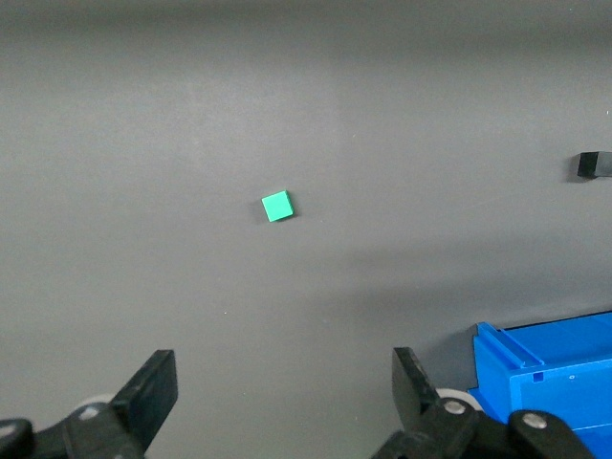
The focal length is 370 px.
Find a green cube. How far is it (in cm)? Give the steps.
Position in the image: (277, 205)
Edges: (274, 194), (282, 218)
Span in pixels = √((282 - 274)² + (218 - 194)²) = 25 px
Actual span ≈ 3.6 cm
Depth = focal length × actual span / span in pixels = 370 × 3.6 / 25 = 53.3 cm
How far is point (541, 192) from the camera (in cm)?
56.4
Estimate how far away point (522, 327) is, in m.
0.597
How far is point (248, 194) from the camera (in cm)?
56.1
